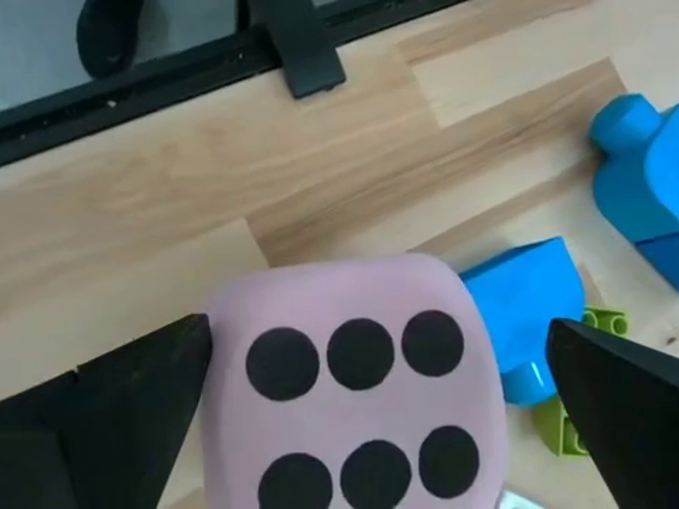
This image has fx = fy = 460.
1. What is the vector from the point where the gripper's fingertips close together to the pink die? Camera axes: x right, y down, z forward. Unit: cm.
(-0.6, 1.7, -0.1)
